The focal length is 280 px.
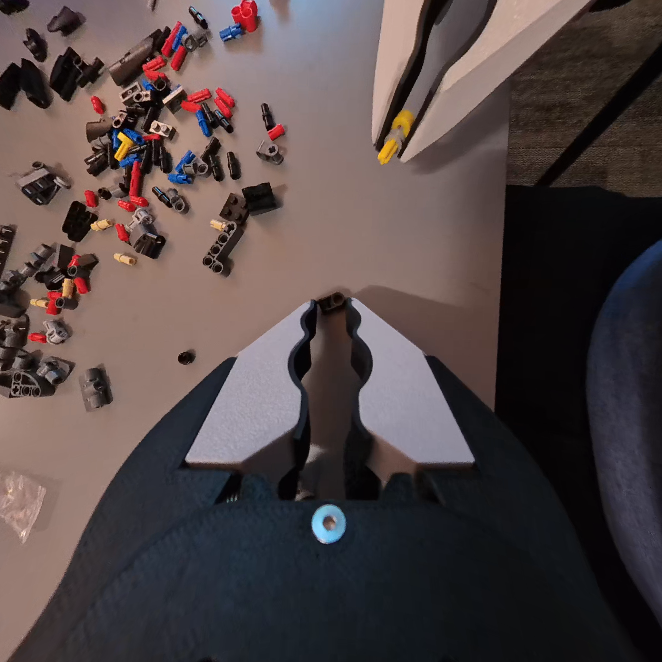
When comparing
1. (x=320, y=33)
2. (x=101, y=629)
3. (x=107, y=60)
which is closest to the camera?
(x=101, y=629)

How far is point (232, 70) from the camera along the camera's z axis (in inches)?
7.24

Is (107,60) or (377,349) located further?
(107,60)

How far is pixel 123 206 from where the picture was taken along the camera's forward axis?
18.1 centimetres

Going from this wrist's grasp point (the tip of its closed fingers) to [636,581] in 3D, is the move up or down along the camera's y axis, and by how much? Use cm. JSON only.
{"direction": "down", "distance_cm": 15.7}

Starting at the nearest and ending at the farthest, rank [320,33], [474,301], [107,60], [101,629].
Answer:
[101,629] → [474,301] → [320,33] → [107,60]

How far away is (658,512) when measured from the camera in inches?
5.34

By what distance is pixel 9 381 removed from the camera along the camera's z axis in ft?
0.602

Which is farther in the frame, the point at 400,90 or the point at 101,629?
the point at 400,90

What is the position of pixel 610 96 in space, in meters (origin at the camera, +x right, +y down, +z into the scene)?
(0.854, -0.718, 0.849)

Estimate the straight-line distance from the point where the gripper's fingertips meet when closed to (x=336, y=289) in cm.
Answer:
0.9

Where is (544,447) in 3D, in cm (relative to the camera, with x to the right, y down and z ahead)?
(14.8, 8.1, 19.2)

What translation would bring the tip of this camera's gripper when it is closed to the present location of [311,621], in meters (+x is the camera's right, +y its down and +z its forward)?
(-0.003, 0.056, -0.113)

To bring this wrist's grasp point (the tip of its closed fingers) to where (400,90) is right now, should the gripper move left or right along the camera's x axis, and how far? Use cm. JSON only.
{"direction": "right", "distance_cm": 2.3}

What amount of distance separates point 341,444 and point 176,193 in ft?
0.596

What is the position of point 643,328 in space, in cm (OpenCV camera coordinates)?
(16.8, -0.2, 14.9)

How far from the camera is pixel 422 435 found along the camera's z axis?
0.225ft

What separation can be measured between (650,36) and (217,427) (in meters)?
1.570

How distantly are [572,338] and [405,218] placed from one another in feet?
0.519

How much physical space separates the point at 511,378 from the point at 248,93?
26.7 centimetres

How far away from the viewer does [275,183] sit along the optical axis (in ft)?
0.556

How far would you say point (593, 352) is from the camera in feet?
0.593

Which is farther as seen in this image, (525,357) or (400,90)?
(525,357)

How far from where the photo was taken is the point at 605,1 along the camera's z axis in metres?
0.100

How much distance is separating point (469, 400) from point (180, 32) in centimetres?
28.4

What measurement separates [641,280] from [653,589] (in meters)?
0.169

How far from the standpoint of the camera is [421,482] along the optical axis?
0.062 meters
